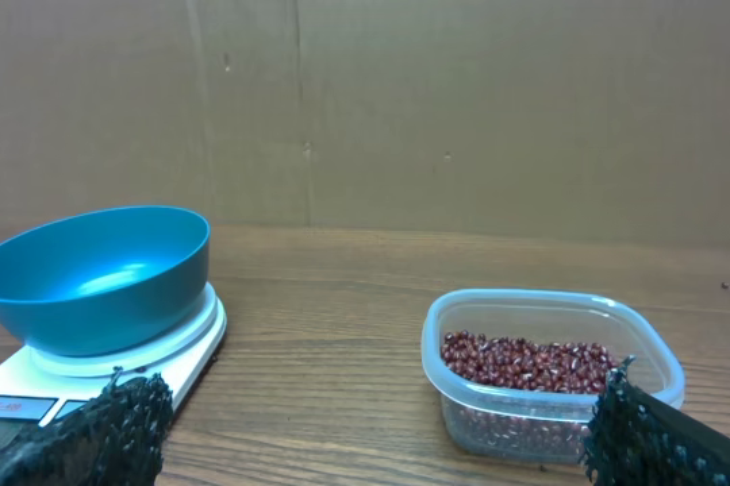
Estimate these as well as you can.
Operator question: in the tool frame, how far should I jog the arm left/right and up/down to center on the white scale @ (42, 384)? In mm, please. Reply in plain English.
To center the white scale @ (42, 384) on the tool axis, the gripper moves 254 millimeters left and 158 millimeters down.
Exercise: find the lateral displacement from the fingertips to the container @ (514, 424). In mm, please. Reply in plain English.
Relative to the jaws, the side-to-side position of the container @ (514, 424) is 76 millimeters right.
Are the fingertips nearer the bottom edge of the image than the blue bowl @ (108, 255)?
Yes.
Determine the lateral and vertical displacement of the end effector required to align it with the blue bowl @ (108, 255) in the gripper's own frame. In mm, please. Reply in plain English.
To center the blue bowl @ (108, 255) on the tool axis, the gripper moves 267 millimeters left and 115 millimeters down.
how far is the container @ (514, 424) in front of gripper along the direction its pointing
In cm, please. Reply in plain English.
For the fingertips to be even with the container @ (514, 424), the arm must advance 12.0 centimeters.
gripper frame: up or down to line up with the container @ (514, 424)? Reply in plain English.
In the gripper frame, pointing straight at the container @ (514, 424) requires the gripper to move down.
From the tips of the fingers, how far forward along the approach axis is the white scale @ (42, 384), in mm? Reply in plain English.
The forward distance from the fingertips along the approach axis to the white scale @ (42, 384) is 174 millimeters.
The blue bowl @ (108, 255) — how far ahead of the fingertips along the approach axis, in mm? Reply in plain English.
Along the tool axis, the blue bowl @ (108, 255) sits beyond the tool tip by 300 millimeters.
